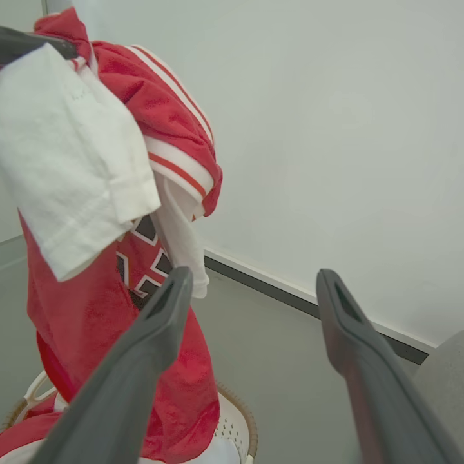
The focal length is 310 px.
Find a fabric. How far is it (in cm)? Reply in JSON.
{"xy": [42, 108], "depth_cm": 13.1}
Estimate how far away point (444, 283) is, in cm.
64.2
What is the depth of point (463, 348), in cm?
39.2
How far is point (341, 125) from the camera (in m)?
0.61
